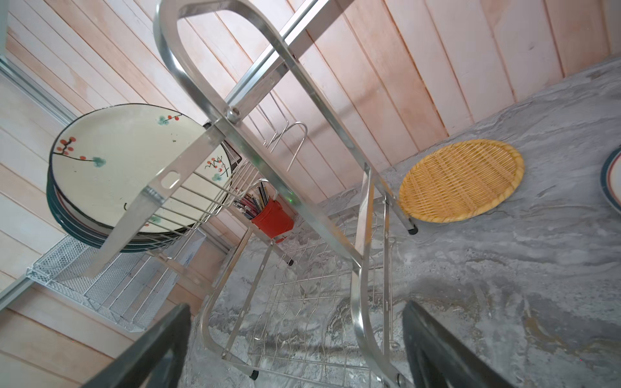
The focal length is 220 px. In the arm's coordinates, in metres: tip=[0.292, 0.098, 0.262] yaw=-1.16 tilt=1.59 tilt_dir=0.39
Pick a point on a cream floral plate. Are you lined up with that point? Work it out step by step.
Cream floral plate: at (117, 146)
Spot straight below the gripper: below the picture
Error right in the picture ≈ -0.168 m
Error up in the picture ≈ 0.224 m
Picture right, in the arm's axes = (cos(yaw), sin(yaw)) = (cos(-1.16), sin(-1.16)) = (0.399, -0.917)
Picture up, in the arm's axes = (-sin(yaw), cos(yaw)) = (0.917, 0.399)
Move = error right × picture right + error up × picture up = -0.168 × (0.399, -0.917) + 0.224 × (0.917, 0.399) = (0.138, 0.243) m
New position = tip + move = (0.292, 0.098) + (0.138, 0.243) = (0.430, 0.341) m
Length of the move = √(0.138² + 0.243²) = 0.279 m
Lined up (within 0.02 m)? 0.279 ≥ 0.02, so no
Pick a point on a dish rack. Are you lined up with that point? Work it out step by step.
Dish rack: at (348, 248)
Spot straight below the gripper: below the picture
Error right in the picture ≈ 0.007 m
Error up in the picture ≈ 0.102 m
Picture right, in the arm's axes = (cos(yaw), sin(yaw)) = (cos(-1.16), sin(-1.16)) = (0.399, -0.917)
Picture up, in the arm's axes = (-sin(yaw), cos(yaw)) = (0.917, 0.399)
Move = error right × picture right + error up × picture up = 0.007 × (0.399, -0.917) + 0.102 × (0.917, 0.399) = (0.096, 0.034) m
New position = tip + move = (0.292, 0.098) + (0.096, 0.034) = (0.388, 0.132) m
Length of the move = √(0.096² + 0.034²) = 0.102 m
Lined up (within 0.02 m)? 0.102 ≥ 0.02, so no
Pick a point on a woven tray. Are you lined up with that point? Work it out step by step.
Woven tray: at (462, 179)
Spot straight below the gripper: below the picture
Error right in the picture ≈ 0.184 m
Error up in the picture ≈ 0.281 m
Picture right, in the arm's axes = (cos(yaw), sin(yaw)) = (cos(-1.16), sin(-1.16)) = (0.399, -0.917)
Picture up, in the arm's axes = (-sin(yaw), cos(yaw)) = (0.917, 0.399)
Move = error right × picture right + error up × picture up = 0.184 × (0.399, -0.917) + 0.281 × (0.917, 0.399) = (0.331, -0.057) m
New position = tip + move = (0.292, 0.098) + (0.331, -0.057) = (0.623, 0.041) m
Length of the move = √(0.331² + (-0.057)²) = 0.336 m
Lined up (within 0.02 m)? 0.336 ≥ 0.02, so no
